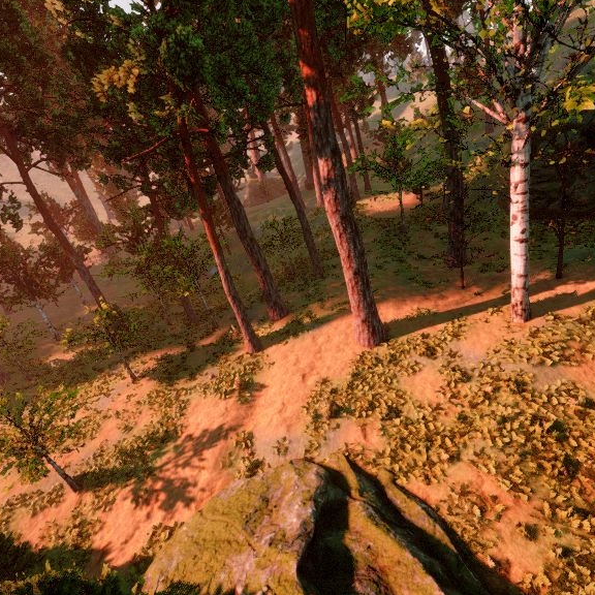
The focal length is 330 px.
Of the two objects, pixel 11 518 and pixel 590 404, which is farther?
pixel 11 518

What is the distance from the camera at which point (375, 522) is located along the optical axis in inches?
314

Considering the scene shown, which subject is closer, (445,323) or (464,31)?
(464,31)

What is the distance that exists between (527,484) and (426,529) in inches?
130

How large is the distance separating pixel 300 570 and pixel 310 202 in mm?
42702

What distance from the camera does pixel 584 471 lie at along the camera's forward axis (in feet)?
30.6

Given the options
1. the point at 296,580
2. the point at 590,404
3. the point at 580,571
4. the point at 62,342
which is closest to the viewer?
the point at 296,580

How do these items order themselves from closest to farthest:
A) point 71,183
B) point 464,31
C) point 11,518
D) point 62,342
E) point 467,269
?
point 464,31, point 11,518, point 62,342, point 467,269, point 71,183

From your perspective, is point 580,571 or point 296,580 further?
point 580,571

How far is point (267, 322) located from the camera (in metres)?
21.8

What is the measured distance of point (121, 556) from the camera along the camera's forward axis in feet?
37.0

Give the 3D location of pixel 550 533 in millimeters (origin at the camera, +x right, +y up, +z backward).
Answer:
(6015, -5638, -7861)

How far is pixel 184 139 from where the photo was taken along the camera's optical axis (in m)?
14.7

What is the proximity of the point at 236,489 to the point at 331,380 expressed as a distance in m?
6.05

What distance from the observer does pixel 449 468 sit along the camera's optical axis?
10170 mm

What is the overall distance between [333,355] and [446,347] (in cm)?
517

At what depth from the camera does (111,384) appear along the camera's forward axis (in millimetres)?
21191

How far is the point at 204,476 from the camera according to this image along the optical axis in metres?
12.8

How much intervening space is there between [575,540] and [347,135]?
82078mm

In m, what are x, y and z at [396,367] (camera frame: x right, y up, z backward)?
(4.32, -3.08, -14.53)

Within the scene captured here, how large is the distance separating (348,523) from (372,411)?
5.09 meters

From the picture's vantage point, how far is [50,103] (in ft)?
77.2

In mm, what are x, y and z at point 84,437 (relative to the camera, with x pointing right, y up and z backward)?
(-11176, -7339, -16836)
